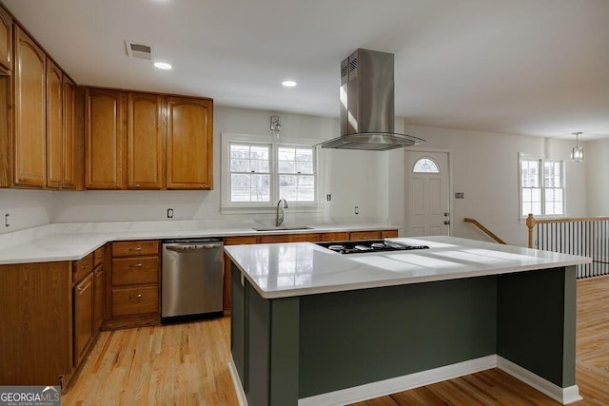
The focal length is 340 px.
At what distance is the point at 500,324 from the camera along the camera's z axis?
8.42 ft

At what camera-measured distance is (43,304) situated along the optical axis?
226cm

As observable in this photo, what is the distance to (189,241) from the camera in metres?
3.62

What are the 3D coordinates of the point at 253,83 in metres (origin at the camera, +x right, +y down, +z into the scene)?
(-0.53, -1.24, 3.53)

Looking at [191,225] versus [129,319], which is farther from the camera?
[191,225]

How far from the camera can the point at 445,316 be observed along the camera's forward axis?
2.40 m

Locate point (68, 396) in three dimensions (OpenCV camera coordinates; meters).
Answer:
(-1.54, 1.26, 2.23)

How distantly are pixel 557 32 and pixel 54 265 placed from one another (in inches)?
152

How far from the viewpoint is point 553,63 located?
9.98ft

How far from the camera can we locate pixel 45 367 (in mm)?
2266

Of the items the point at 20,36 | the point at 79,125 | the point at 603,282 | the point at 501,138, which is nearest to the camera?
the point at 20,36

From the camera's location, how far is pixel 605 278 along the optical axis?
5.59 m

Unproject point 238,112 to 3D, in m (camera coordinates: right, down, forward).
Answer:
(-0.87, -1.18, 4.48)

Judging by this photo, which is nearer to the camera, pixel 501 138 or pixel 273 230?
pixel 273 230

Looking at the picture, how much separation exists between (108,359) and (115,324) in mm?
745

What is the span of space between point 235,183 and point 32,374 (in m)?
2.79

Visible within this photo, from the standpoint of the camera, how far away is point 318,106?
4422 mm

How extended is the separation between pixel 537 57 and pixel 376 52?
4.66ft

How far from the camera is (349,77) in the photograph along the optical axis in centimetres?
284

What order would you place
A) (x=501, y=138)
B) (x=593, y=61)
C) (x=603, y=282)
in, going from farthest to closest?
1. (x=501, y=138)
2. (x=603, y=282)
3. (x=593, y=61)

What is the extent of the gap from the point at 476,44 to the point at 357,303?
218 centimetres

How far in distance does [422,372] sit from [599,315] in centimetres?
285

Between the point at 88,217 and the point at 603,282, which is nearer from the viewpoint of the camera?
the point at 88,217
